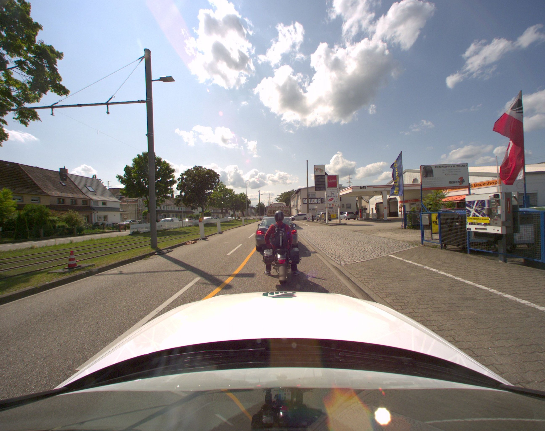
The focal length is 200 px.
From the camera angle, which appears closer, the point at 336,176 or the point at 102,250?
the point at 102,250

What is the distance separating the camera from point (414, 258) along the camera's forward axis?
6183 mm

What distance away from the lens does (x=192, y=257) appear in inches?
310

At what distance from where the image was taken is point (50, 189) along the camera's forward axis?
103ft

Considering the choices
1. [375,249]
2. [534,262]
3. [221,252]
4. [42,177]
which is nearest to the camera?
[534,262]

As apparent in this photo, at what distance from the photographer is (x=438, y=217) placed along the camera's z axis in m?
7.34

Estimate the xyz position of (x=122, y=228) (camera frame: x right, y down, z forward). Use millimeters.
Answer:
(-26262, 2421, 34861)

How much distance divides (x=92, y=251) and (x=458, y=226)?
52.1 feet

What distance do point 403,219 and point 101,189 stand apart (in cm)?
5287

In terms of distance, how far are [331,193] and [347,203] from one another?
3647cm

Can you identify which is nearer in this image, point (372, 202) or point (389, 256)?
point (389, 256)

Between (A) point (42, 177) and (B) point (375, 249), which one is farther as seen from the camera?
(A) point (42, 177)

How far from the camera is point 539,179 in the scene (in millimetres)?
20311

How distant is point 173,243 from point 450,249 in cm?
1318

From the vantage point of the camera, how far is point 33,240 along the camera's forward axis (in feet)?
63.7

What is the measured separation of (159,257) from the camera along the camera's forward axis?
27.5ft

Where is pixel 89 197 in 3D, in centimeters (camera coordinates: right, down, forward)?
(-3346, -288, 3647)

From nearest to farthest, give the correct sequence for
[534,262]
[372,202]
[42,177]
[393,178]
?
[534,262], [393,178], [42,177], [372,202]

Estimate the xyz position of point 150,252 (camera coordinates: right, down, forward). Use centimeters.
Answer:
(-555, 166, 899)

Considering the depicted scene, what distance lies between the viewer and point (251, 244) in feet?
36.2

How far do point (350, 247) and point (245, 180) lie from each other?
35426 millimetres

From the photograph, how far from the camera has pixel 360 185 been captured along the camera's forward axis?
2834 cm

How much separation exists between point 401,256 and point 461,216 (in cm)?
228
